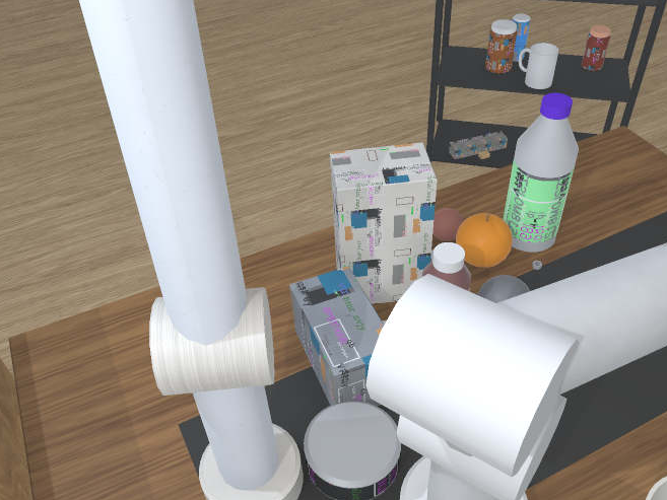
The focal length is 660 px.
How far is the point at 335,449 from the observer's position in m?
0.560

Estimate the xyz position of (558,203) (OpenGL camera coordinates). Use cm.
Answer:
(24.9, 5.1, -73.0)

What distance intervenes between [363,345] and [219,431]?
0.167 metres

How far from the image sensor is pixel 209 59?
2.822 meters

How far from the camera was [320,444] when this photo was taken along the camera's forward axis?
0.564 meters

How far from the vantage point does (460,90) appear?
100.15 inches

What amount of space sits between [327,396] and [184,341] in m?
0.254

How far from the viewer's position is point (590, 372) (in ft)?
1.179

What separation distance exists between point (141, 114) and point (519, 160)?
490 millimetres

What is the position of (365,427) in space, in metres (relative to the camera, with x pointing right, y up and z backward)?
(0.029, -0.156, -0.574)

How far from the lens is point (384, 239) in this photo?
662 millimetres

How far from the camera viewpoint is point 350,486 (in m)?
0.538

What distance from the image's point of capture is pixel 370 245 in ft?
2.182

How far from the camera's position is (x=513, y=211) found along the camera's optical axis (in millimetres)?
754

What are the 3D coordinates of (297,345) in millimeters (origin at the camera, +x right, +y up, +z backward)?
(-37, -100, -689)

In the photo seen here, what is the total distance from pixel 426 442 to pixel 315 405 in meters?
0.227
